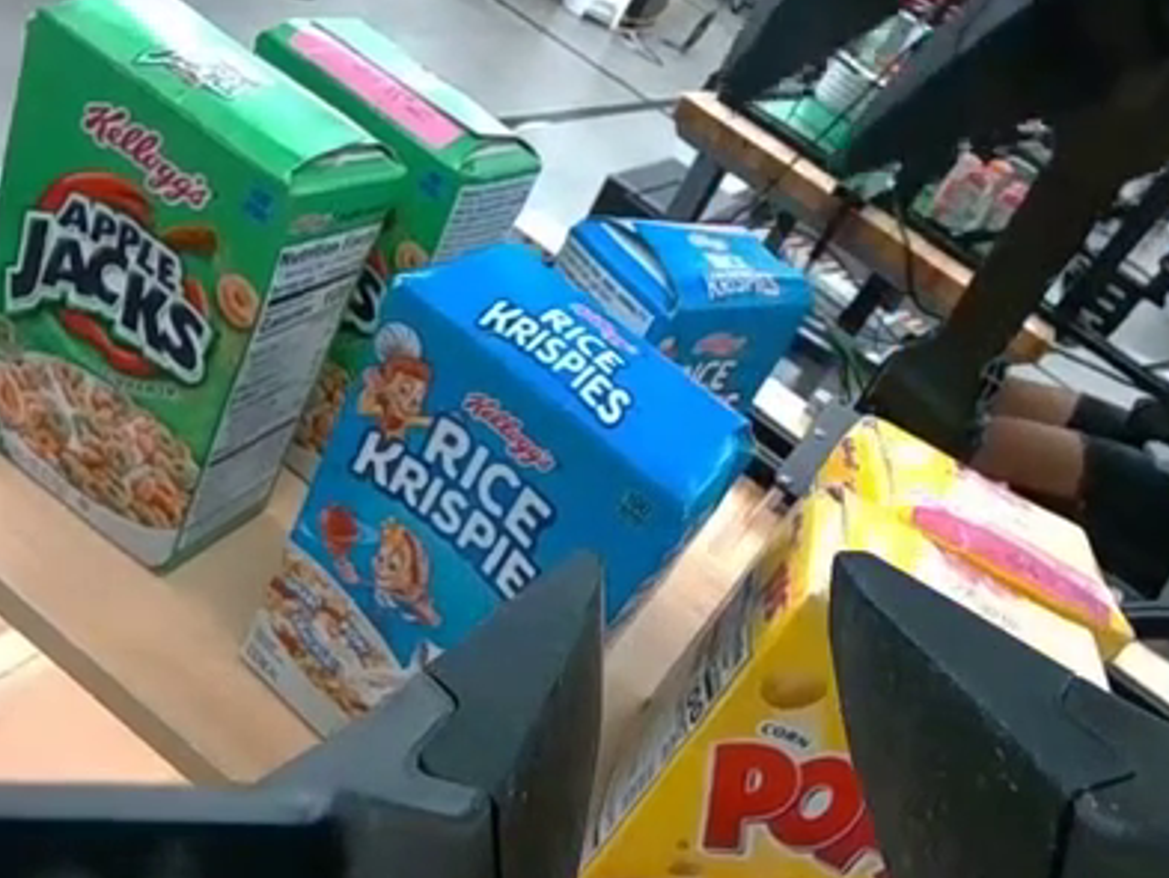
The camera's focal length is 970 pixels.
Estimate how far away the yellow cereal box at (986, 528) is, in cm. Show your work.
Real size: about 7.1 cm
Opposite edges: (844, 442), (1116, 607)
Apparent size = sqrt((1116 - 844)^2 + (607 - 442)^2) = 318 px
Depth = focal length * real size / apparent size = 970 * 7.1 / 318 = 21.7 cm
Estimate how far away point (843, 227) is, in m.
1.67
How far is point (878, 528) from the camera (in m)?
0.20
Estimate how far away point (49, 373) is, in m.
0.24
